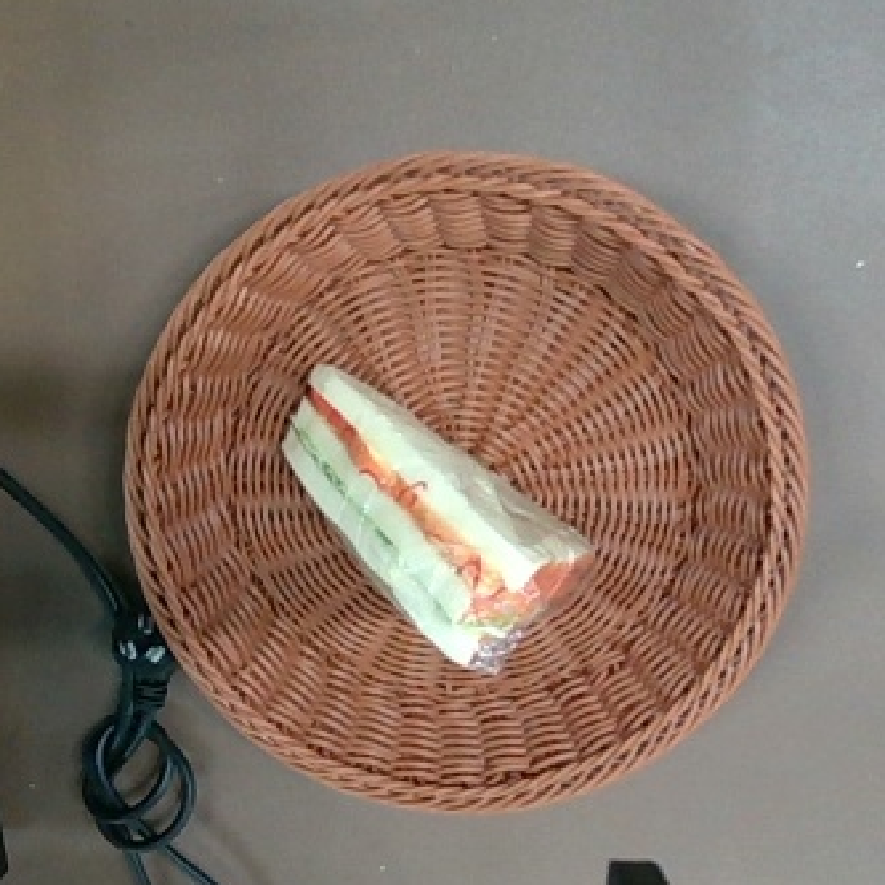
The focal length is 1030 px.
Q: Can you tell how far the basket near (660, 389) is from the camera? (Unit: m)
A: Its depth is about 0.470 meters.
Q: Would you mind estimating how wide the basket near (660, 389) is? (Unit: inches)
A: Somewhere near 11.6 inches.
